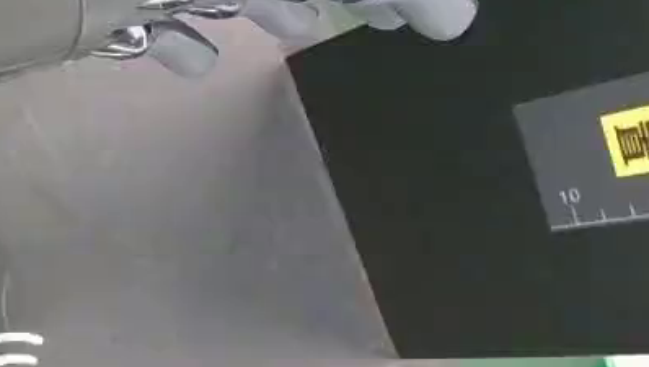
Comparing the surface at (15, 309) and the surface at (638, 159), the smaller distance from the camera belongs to the surface at (15, 309).
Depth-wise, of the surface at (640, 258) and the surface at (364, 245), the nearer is the surface at (640, 258).
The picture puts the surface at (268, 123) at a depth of 29 cm.
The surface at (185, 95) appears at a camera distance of 25 cm.
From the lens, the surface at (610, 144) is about 23 cm away.
